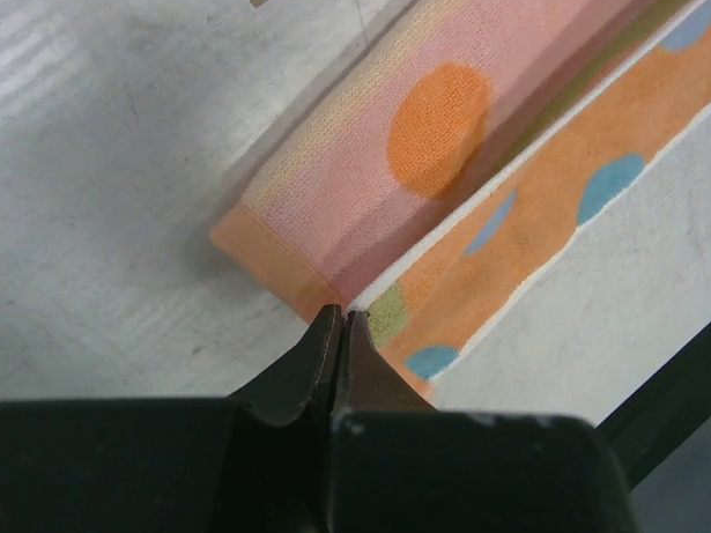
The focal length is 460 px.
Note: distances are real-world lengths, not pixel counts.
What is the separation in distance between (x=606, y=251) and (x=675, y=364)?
16.4 centimetres

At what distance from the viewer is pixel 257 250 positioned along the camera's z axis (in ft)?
0.52

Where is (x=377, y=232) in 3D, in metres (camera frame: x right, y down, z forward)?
(0.008, -0.013, 0.171)

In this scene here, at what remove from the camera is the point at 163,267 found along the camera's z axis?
153 millimetres

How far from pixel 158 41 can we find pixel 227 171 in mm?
41

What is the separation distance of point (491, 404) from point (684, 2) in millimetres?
210

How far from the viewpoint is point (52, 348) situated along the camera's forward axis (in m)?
0.15

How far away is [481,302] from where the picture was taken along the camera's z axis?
0.687ft

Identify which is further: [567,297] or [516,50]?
[567,297]

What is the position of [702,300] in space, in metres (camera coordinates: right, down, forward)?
(0.246, 0.024, 0.317)

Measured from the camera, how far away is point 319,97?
151mm

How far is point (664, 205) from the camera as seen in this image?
0.25m

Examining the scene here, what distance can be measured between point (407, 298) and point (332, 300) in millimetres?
29

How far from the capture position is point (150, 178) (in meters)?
0.14

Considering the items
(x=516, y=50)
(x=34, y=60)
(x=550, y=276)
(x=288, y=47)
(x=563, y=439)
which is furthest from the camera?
(x=550, y=276)

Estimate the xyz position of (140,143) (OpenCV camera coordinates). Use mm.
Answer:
(-64, -37, 135)

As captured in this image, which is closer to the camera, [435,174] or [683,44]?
[435,174]

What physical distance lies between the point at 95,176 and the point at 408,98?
0.340ft

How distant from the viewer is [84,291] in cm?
14.6

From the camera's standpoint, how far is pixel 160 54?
12.8 cm

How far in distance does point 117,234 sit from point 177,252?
0.063ft

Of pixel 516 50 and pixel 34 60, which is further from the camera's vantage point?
pixel 516 50

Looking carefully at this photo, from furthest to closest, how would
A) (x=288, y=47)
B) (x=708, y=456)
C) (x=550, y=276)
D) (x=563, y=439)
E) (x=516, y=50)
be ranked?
(x=708, y=456) > (x=550, y=276) > (x=516, y=50) > (x=288, y=47) > (x=563, y=439)
